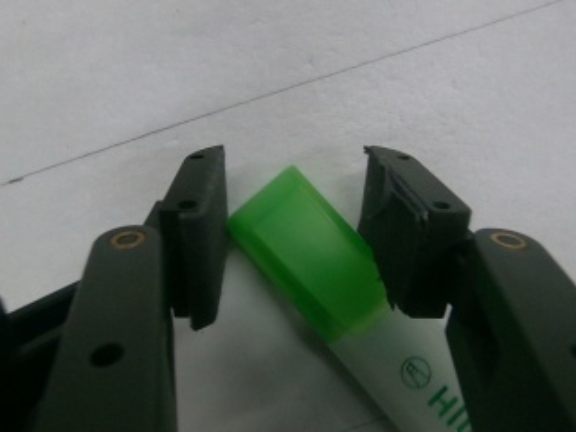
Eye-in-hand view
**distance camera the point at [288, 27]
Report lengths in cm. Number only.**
11.6

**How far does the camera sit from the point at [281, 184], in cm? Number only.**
10.1

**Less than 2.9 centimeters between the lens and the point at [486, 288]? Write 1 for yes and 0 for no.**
0

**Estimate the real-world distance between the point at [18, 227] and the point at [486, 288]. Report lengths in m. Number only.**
0.118

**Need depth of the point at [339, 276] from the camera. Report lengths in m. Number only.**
0.096

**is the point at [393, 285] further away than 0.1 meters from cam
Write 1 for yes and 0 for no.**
0

